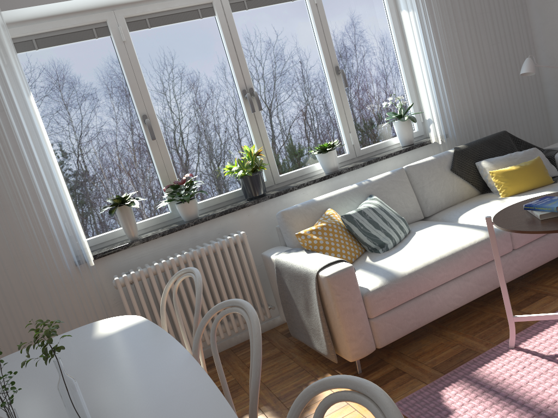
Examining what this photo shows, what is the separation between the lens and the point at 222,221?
11.0 ft

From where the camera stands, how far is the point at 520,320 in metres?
2.32

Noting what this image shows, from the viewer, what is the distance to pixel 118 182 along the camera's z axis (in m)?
3.32

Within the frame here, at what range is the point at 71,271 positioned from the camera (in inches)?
115

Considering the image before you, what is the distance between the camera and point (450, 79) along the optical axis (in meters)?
3.95

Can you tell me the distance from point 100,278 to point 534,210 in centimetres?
244

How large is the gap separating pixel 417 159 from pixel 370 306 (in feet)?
6.08

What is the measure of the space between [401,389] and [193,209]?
1.76m

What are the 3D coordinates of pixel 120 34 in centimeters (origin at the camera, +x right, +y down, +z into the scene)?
(-106, -123, 324)

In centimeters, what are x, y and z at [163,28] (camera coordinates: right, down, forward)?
(-81, -133, 339)

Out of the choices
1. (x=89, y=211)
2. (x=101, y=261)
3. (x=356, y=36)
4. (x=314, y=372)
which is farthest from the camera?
(x=356, y=36)

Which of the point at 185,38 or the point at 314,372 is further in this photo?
the point at 185,38

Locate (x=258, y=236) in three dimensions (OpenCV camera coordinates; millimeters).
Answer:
(-146, 136, 3457)

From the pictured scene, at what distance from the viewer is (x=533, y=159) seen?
3568 mm

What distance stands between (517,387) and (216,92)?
105 inches

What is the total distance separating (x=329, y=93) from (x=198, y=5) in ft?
3.94

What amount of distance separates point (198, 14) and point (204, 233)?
5.17 feet

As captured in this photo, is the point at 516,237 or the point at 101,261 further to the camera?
the point at 101,261

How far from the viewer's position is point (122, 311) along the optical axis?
3.13 metres

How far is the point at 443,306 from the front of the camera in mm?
2670

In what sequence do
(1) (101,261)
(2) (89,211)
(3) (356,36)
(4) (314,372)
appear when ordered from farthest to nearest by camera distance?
1. (3) (356,36)
2. (2) (89,211)
3. (1) (101,261)
4. (4) (314,372)

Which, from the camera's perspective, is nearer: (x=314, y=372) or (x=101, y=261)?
(x=314, y=372)

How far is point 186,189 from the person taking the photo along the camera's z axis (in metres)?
3.27
